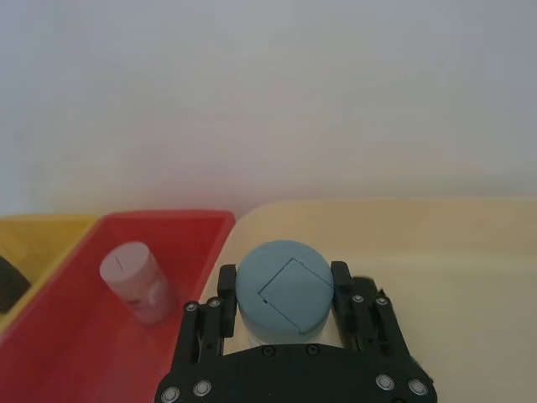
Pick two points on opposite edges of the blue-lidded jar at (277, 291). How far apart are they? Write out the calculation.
Actual size ≈ 4.5 cm
Edge pixels: (237, 291), (333, 291)
Apparent size = 333 - 237 = 96 px
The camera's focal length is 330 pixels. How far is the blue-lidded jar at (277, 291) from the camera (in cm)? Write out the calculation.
Distance = focal length × actual size / apparent size = 330 × 4.5 / 96 = 15.5 cm
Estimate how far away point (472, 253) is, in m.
0.329
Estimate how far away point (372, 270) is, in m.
0.340
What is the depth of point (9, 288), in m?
0.399
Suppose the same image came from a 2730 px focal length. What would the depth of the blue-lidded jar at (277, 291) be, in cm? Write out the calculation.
Distance = focal length × actual size / apparent size = 2730 × 4.5 / 96 = 128.0 cm
